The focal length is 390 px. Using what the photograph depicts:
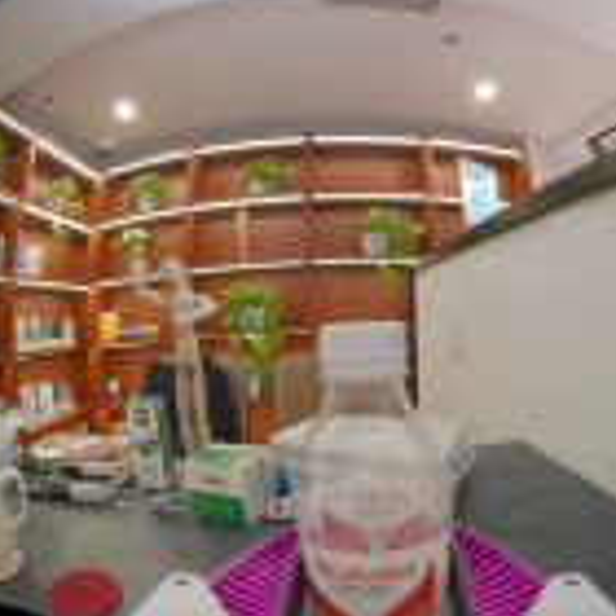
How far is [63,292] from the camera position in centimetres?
229.8

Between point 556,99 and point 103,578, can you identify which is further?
point 556,99

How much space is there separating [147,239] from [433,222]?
6.203ft

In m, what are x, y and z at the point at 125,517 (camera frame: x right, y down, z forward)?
(-0.252, 0.254, 0.406)

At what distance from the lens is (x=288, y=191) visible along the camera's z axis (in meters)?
2.521

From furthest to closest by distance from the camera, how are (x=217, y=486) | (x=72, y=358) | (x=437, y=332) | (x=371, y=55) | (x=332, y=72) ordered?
(x=72, y=358) > (x=332, y=72) > (x=371, y=55) > (x=437, y=332) > (x=217, y=486)

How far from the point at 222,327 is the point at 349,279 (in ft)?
2.893

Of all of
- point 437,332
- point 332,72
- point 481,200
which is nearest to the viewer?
point 481,200

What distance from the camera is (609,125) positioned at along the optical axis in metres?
1.708

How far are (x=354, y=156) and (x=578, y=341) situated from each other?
2.384 meters

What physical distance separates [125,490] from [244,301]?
1.847m

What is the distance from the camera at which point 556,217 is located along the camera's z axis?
18.94 inches

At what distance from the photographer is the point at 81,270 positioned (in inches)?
98.35

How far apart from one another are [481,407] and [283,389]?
534 millimetres

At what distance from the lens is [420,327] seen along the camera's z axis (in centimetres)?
131.2

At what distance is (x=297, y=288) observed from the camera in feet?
8.077

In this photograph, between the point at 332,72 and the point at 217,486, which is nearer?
the point at 217,486

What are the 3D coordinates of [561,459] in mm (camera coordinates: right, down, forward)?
(376, 218, 453)

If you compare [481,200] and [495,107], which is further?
[495,107]

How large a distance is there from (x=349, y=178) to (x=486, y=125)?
3.504ft

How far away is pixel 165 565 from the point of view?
0.991 ft

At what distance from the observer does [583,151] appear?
6.761ft

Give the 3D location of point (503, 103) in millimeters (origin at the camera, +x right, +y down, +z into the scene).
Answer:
(1183, -1415, 2022)
